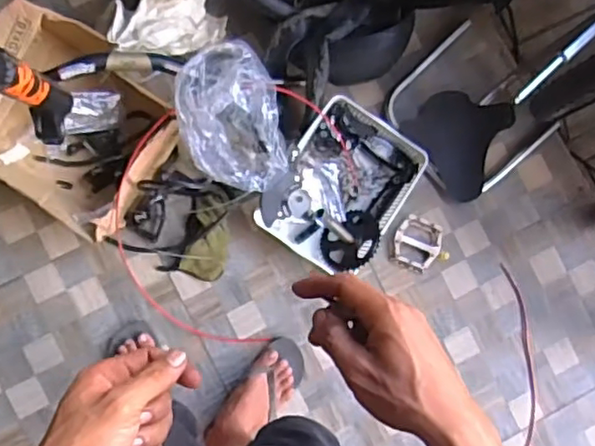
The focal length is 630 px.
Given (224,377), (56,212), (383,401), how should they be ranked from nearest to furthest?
(383,401) < (56,212) < (224,377)

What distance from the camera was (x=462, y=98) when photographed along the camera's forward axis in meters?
1.385

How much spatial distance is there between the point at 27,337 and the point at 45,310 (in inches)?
2.52

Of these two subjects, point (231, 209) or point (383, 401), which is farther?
point (231, 209)

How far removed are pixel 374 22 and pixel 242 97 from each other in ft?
1.175

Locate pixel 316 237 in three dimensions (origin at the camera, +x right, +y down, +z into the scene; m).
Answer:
(0.041, 0.032, 1.356)

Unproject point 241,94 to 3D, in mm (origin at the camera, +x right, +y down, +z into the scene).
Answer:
(-101, -234, 1144)

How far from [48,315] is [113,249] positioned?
195 mm

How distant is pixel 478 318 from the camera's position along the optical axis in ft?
4.604

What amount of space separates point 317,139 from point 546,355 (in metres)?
0.719

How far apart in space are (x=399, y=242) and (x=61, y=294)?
73.3cm

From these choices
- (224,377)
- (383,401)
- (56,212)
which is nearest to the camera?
(383,401)

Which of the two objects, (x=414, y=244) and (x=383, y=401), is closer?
(x=383, y=401)

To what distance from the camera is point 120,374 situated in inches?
17.94

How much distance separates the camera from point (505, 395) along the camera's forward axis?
1393mm

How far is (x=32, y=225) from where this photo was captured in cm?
132.6

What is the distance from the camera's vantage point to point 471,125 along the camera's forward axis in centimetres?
139.4

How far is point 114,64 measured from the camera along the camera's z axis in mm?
1177

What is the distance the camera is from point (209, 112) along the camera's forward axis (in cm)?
113.8

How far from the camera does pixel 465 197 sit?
1404 mm

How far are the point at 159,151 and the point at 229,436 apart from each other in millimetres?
585

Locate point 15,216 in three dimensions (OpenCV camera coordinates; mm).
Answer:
(-588, -13, 1322)
